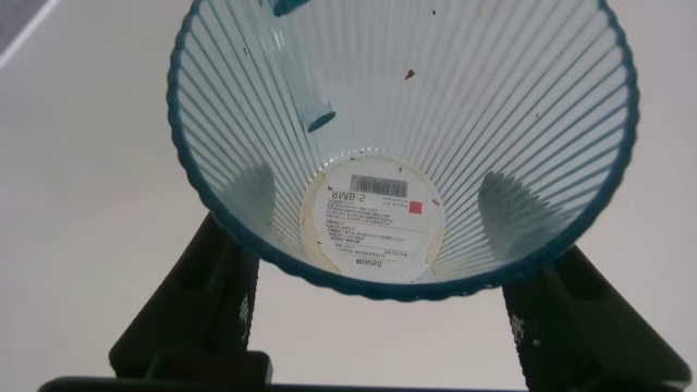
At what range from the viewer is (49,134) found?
29.5 cm

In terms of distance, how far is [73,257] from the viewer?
0.293m

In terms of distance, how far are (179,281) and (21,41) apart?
0.327 m

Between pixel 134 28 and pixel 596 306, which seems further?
pixel 134 28

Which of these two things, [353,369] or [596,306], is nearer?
[596,306]

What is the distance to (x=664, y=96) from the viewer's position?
27.9 centimetres

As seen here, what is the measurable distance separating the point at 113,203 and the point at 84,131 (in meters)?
0.065

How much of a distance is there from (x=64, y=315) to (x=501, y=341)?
0.360 meters

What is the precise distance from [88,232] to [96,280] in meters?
0.041

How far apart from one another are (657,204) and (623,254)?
0.048m

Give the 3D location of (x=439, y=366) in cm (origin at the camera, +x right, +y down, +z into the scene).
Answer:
(7.5, 13.3, 28.1)

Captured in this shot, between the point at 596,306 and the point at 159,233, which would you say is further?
the point at 159,233

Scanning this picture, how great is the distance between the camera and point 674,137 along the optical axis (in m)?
0.279

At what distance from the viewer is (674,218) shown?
279 mm

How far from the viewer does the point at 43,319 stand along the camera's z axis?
0.966 ft

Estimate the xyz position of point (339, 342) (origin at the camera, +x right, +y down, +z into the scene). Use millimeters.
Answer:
(-5, 115, 284)

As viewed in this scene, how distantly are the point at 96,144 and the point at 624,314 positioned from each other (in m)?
0.353

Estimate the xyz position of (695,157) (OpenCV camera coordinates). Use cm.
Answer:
(27.8, -3.4, 27.8)

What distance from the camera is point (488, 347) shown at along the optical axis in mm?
279

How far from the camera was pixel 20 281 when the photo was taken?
0.296 meters

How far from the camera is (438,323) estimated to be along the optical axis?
0.281 metres
